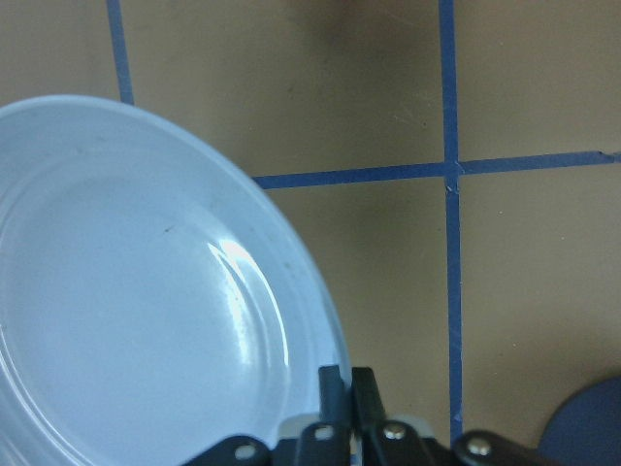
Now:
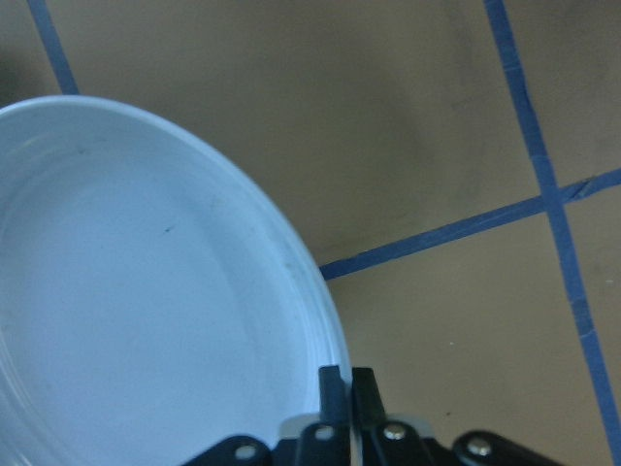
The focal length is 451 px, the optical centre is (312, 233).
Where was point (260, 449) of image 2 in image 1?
on the gripper
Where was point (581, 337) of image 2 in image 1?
hidden
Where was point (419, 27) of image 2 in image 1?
[62, 45]
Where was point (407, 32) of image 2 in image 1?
[53, 47]
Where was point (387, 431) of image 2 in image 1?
on the gripper
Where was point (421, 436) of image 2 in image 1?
on the gripper
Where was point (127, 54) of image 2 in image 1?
out of view
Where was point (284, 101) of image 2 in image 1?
out of view
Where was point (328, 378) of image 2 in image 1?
on the gripper
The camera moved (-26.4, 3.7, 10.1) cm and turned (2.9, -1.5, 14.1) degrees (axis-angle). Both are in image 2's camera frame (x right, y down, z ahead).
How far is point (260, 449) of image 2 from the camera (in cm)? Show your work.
Same point in image 1: it moves with the camera, so can't triangulate
Depth by eye ~ 10.6 cm
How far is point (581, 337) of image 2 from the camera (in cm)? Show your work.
Same point in image 1: hidden, so can't triangulate
Depth by eye ~ 26.6 cm
